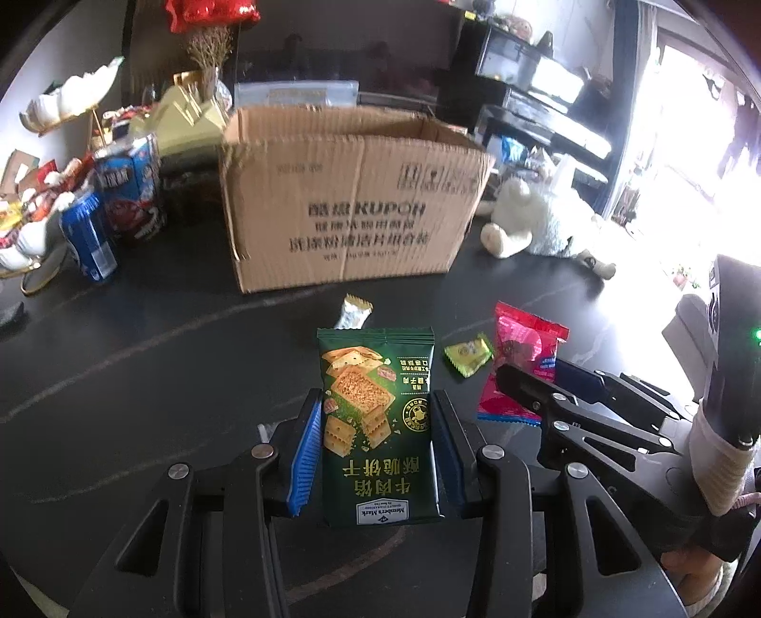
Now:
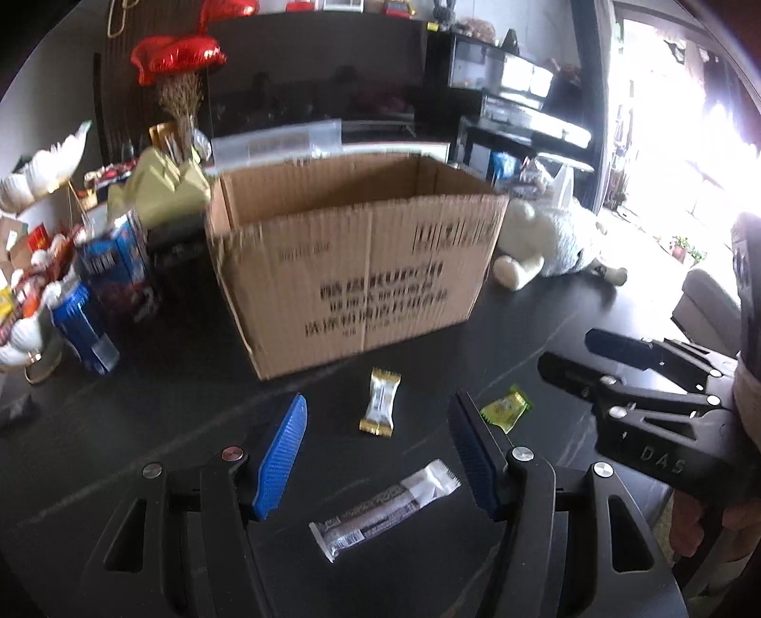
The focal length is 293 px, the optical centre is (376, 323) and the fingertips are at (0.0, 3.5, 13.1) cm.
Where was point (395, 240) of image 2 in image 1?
[382, 173]
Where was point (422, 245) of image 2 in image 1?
[406, 183]
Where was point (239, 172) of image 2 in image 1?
[255, 108]
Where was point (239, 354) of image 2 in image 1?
[226, 271]
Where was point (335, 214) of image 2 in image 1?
[331, 139]
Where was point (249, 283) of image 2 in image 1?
[247, 189]
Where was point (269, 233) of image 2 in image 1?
[272, 147]
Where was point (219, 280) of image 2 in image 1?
[222, 185]
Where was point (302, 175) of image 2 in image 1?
[313, 118]
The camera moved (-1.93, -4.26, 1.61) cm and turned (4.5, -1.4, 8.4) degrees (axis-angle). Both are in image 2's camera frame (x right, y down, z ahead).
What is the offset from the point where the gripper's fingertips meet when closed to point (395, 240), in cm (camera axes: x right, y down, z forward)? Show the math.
Same point in image 1: (382, 173)
Lens distortion: too large to triangulate
Depth ≈ 19.9 cm
Right of the camera ≈ 1.3 cm
Down from the camera ≈ -5.8 cm
Offset = (right, down, depth) - fingertips = (1.3, -5.8, 19.9) - (0.0, 3.5, 13.1) = (1.3, -9.3, 6.8) cm
Between the fingers? no
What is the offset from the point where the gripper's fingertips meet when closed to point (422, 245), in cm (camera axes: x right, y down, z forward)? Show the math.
Same point in image 1: (406, 183)
Lens distortion: too large to triangulate
Depth ≈ 21.3 cm
Right of the camera = (x - centre x) × depth / focal length = (422 - 376) × 21.3 / 293 = 3.3 cm
Down from the camera = (y - centre y) × depth / focal length = (245 - 323) × 21.3 / 293 = -5.7 cm
Offset = (right, down, depth) - fingertips = (3.3, -5.7, 21.3) - (0.0, 3.5, 13.1) = (3.3, -9.2, 8.2) cm
Between the fingers? no
